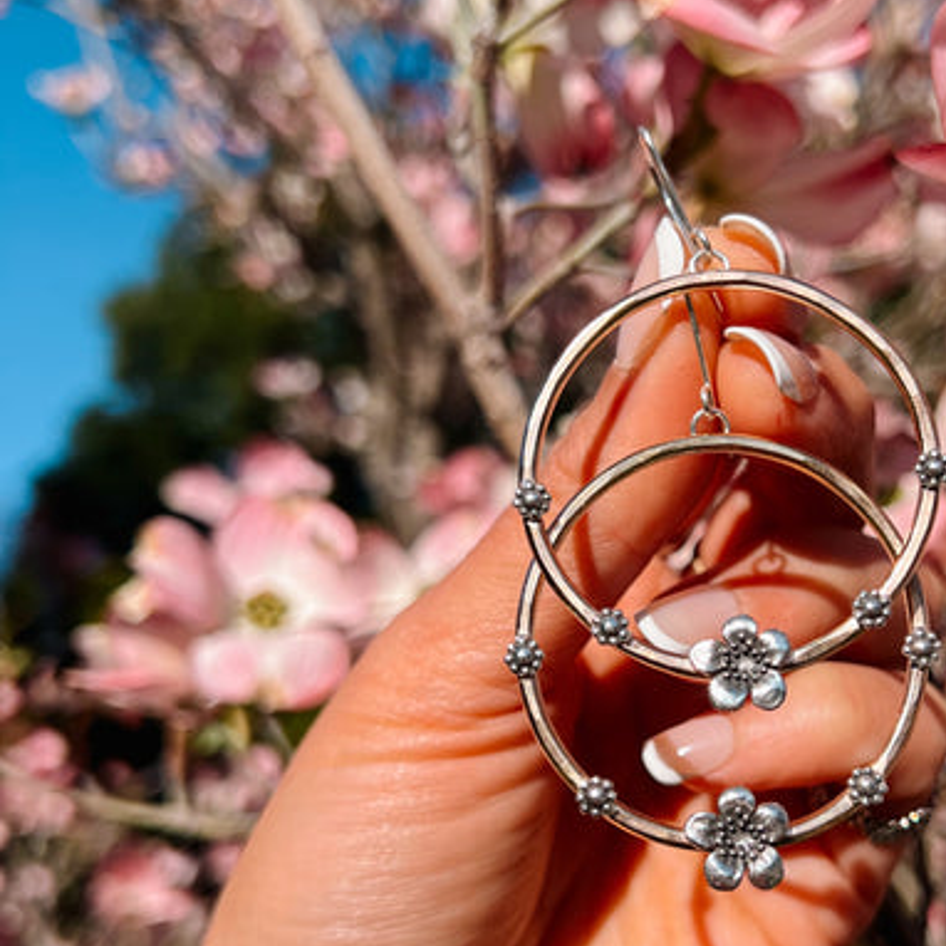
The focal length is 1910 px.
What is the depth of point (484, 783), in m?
0.220
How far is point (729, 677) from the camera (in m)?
0.206
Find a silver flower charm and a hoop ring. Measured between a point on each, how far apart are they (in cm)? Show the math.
Silver flower charm: pixel (739, 840), depth ≈ 21.1 cm
Hoop ring: pixel (766, 286), depth ≈ 19.9 cm
Offset across the image ≈ 6.0 cm
Depth offset = 21.1 − 19.9 = 1.2 cm
Total distance = √(offset across the image² + depth offset²) = √(6.0² + 1.2²) = 6.1 cm
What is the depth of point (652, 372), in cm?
19.6
